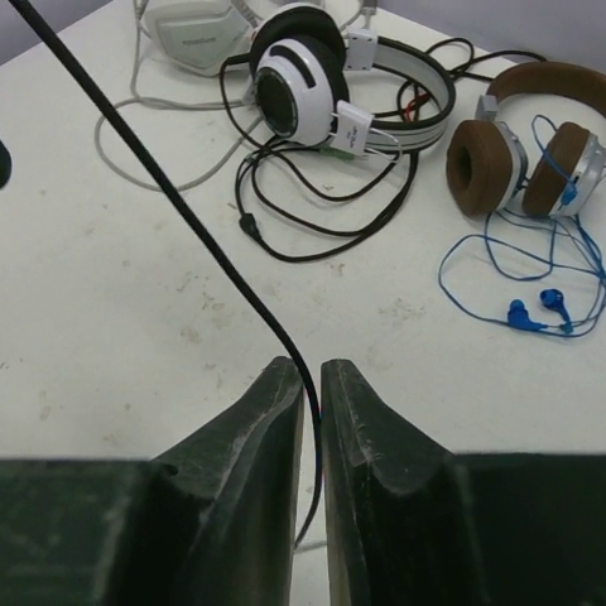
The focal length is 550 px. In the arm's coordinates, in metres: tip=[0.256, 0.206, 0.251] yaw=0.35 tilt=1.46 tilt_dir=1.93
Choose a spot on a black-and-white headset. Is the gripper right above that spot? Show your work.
Black-and-white headset: at (297, 59)
Spot straight below the gripper: (338, 543)
Gap right in the image: about -0.026 m
Gap up in the image: about 0.377 m
Image right, in the arm's axes = (cos(yaw), sin(yaw)) = (cos(0.35), sin(0.35)) = (0.939, 0.343)
Image up, in the arm's axes = (-sin(yaw), cos(yaw)) = (-0.343, 0.939)
Move = gap right * image right + gap up * image up = -0.026 * (0.939, 0.343) + 0.377 * (-0.343, 0.939) = (-0.154, 0.345) m
Goal = tip + move = (0.256, 0.206) + (-0.154, 0.345) = (0.102, 0.551) m
Length of the move = sqrt((-0.154)^2 + 0.345^2) = 0.378 m
Lined up (within 0.02 m)? 0.378 >= 0.02, so no
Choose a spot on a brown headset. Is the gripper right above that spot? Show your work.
Brown headset: at (487, 154)
Spot straight below the gripper: (338, 543)
Gap right in the image: about 0.129 m
Gap up in the image: about 0.280 m
Image right, in the arm's axes = (cos(yaw), sin(yaw)) = (cos(0.35), sin(0.35)) = (0.939, 0.343)
Image up, in the arm's axes = (-sin(yaw), cos(yaw)) = (-0.343, 0.939)
Move = gap right * image right + gap up * image up = 0.129 * (0.939, 0.343) + 0.280 * (-0.343, 0.939) = (0.025, 0.307) m
Goal = tip + move = (0.256, 0.206) + (0.025, 0.307) = (0.281, 0.513) m
Length of the move = sqrt(0.025^2 + 0.307^2) = 0.308 m
Lined up (within 0.02 m)? 0.308 >= 0.02, so no
